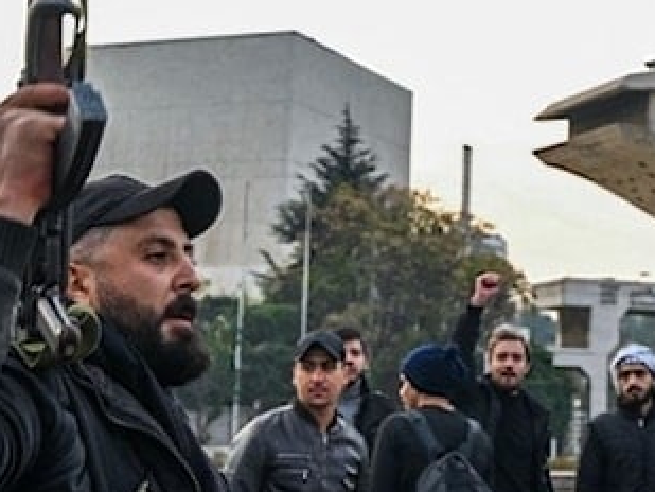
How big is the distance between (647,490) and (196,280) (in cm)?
365

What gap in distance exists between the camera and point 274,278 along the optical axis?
50704 mm

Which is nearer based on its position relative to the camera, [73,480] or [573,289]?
[73,480]

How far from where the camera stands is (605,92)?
19.9 metres

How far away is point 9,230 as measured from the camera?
1.72 metres

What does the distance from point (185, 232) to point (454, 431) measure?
108 inches

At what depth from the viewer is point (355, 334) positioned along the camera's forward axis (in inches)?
231

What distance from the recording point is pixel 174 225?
2407 mm

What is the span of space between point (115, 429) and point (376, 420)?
409 centimetres

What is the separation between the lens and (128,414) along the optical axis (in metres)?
2.07

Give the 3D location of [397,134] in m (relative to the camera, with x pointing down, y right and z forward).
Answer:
(-5.53, 3.51, 74.16)

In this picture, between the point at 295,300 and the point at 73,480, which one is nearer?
the point at 73,480

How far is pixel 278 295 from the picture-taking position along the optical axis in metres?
49.3

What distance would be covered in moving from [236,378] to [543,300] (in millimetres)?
9739

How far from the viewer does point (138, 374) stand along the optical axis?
7.35 ft

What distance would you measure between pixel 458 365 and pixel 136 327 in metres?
3.15

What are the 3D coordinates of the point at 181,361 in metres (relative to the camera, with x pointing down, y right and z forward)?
(0.18, -0.22, 2.31)

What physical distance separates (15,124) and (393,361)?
36345 millimetres

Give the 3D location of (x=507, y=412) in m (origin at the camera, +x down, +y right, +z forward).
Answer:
(0.64, 0.69, 5.72)

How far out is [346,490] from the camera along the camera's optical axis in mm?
4822
